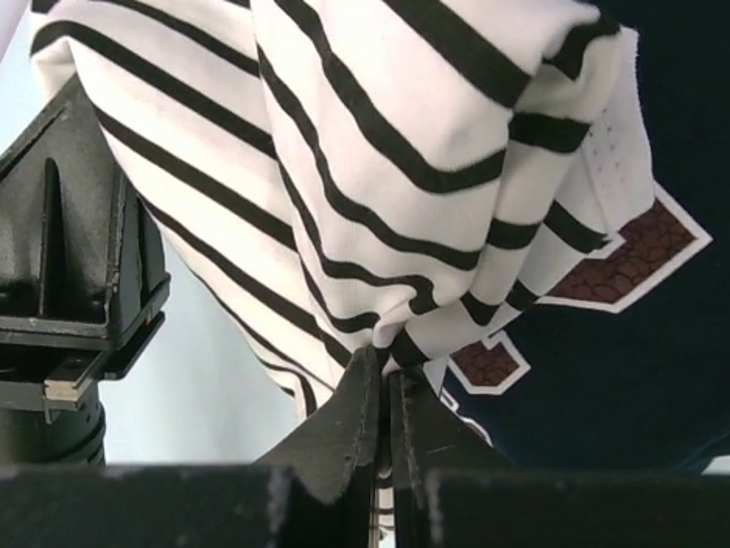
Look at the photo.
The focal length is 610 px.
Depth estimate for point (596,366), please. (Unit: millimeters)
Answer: 226 millimeters
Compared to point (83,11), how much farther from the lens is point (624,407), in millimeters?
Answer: 35 millimeters
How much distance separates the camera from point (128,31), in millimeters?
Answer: 191 millimeters
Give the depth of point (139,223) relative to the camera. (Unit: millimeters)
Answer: 219 millimeters
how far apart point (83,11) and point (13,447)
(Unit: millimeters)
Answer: 156 millimeters
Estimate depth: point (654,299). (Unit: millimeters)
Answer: 210 millimeters
